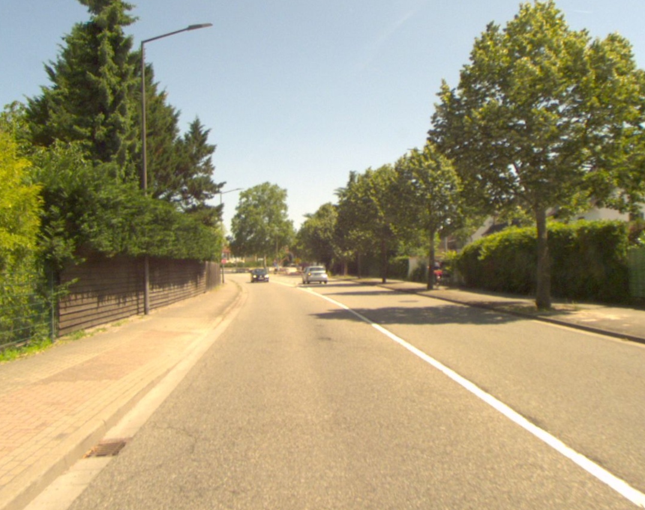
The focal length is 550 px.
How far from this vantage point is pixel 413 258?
46.3 metres

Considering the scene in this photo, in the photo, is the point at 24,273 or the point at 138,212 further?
the point at 138,212

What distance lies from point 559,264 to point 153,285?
47.5 ft

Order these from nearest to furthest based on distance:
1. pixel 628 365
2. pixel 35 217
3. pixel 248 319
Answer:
pixel 628 365
pixel 35 217
pixel 248 319

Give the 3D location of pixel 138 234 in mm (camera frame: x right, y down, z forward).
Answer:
(-4847, -520, 14044)

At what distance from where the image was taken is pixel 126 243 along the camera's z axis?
13247mm

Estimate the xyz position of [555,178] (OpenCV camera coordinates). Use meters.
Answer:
(5.90, -1.94, 14.39)

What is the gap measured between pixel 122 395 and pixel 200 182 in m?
24.1

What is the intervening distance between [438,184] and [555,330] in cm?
1512

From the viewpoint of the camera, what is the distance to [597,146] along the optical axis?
1364cm

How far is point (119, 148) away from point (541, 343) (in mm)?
13886

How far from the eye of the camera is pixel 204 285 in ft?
96.9

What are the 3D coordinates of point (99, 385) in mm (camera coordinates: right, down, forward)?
(-3138, 1837, 7428)

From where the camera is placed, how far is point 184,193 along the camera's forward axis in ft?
103

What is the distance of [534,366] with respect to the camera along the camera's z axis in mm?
8677

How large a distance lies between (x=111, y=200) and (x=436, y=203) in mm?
18604

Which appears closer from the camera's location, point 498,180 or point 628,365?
point 628,365

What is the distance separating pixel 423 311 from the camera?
17900mm

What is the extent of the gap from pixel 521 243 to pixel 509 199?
6051mm

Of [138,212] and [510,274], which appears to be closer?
[138,212]

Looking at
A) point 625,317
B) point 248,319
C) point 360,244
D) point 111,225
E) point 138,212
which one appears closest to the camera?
point 111,225

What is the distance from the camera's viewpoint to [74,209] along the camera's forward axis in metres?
10.8

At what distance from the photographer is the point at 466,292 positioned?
25.9 meters
